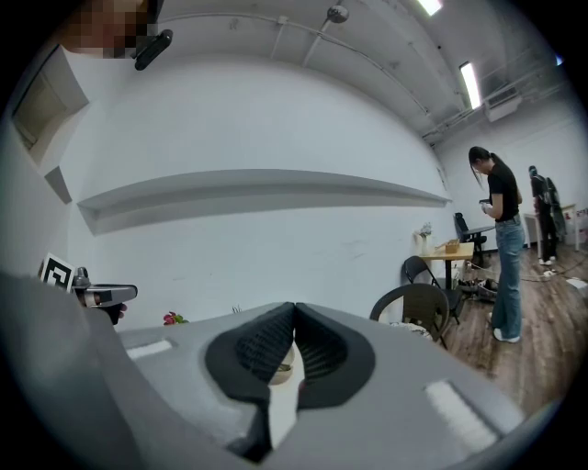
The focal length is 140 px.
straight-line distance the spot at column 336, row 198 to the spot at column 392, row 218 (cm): 71.2
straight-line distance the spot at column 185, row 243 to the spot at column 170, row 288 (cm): 23.5
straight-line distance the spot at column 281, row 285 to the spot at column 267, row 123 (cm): 91.6
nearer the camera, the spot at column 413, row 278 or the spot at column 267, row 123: spot at column 267, row 123
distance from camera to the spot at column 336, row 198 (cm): 94.8
